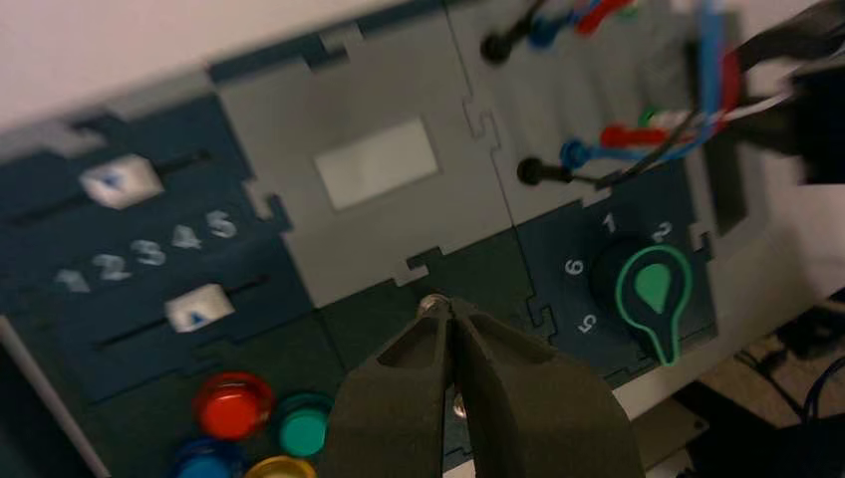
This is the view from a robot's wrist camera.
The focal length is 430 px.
[request] Find the true width of the red button at column 233, row 402. [metres] Number only.
[reply] 0.031
